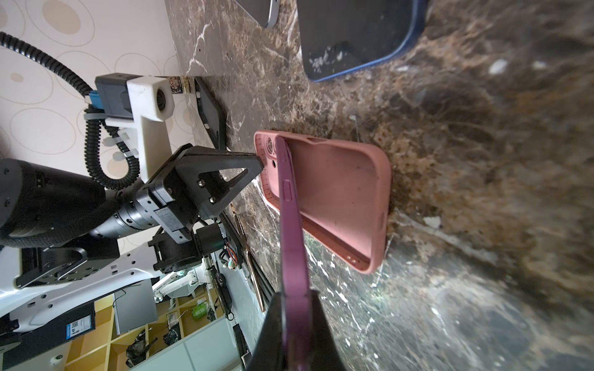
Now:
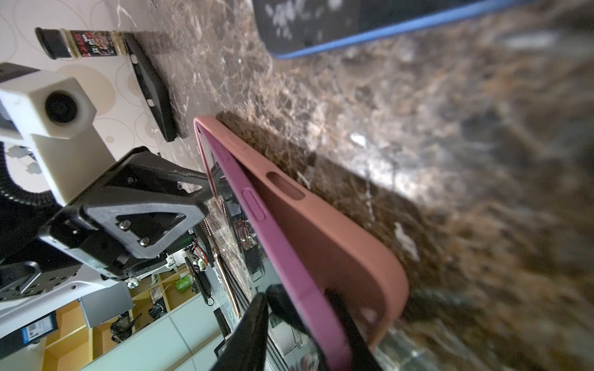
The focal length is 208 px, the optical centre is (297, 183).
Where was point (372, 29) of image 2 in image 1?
[352, 67]
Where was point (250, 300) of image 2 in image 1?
[275, 286]
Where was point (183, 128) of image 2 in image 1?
[234, 141]
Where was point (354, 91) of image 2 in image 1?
[349, 94]
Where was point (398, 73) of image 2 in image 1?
[366, 83]
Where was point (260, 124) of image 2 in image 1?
[299, 122]
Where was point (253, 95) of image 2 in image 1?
[296, 105]
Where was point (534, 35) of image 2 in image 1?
[403, 67]
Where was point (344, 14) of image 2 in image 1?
[343, 62]
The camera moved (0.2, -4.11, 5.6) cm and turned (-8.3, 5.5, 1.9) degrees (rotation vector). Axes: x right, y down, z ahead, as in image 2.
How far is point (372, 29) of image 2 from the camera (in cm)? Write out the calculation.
In image 1: (352, 67)
Lens distortion: small, but non-square pixels can throw off triangulation
Estimated depth ~ 3.8 cm
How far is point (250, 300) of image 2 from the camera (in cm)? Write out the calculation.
In image 1: (275, 286)
Lens distortion: small, but non-square pixels can throw off triangulation
Estimated depth ~ 27.0 cm
